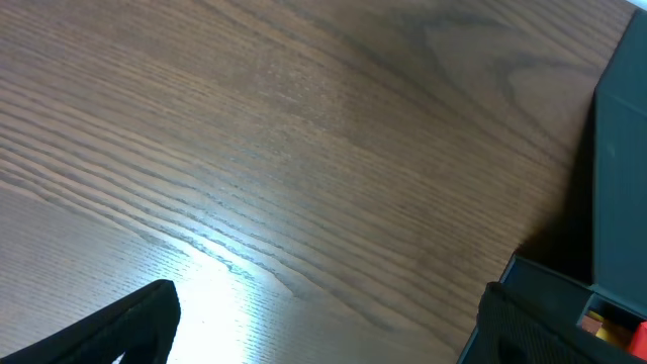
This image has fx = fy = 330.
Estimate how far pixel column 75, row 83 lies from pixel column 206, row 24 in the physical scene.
Approx. 11.4cm.

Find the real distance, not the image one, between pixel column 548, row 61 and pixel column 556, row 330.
Approx. 30.1cm.

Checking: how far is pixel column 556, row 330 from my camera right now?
Approx. 6.5cm.

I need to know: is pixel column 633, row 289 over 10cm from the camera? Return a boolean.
True

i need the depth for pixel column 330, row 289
Approx. 28.8cm.

